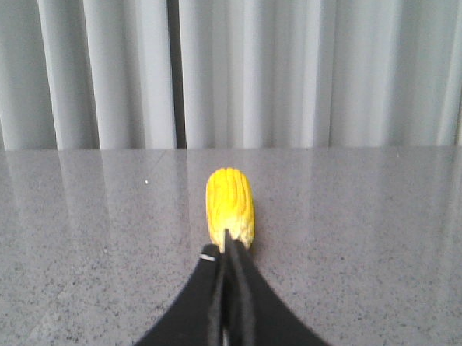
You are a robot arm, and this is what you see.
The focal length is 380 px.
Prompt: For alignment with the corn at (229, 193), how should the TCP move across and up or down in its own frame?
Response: Right by 0.006 m and down by 0.089 m.

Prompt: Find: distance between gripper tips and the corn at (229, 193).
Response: About 0.269 m.

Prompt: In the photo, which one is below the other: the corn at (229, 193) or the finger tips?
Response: The finger tips.

